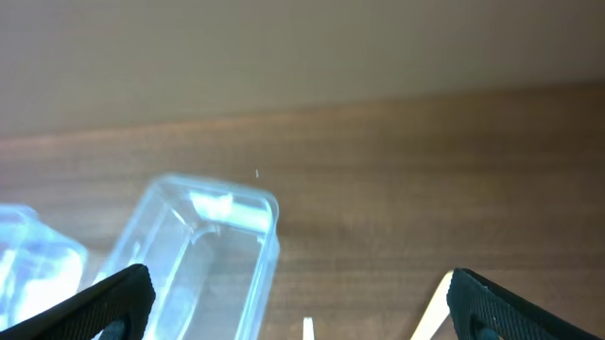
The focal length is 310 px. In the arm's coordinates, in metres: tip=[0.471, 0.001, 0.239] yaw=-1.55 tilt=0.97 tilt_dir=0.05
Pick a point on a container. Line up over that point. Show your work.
Container: pixel (198, 235)
Where the gripper would land: (312, 329)
Error right in the picture ≈ -0.134 m
Error up in the picture ≈ 0.100 m
Picture right, in the arm's axes = (cos(yaw), sin(yaw)) = (cos(-1.55), sin(-1.55)) = (0.021, -1.000)
Picture up, in the arm's axes = (-sin(yaw), cos(yaw)) = (1.000, 0.021)
Move = error right × picture right + error up × picture up = -0.134 × (0.021, -1.000) + 0.100 × (1.000, 0.021) = (0.097, 0.136) m
New position = tip + move = (0.471, 0.001) + (0.097, 0.136) = (0.568, 0.137) m
Length of the move = √(0.097² + 0.136²) = 0.167 m
Lined up before moving (within 0.02 m)? 0.167 ≥ 0.02, so no
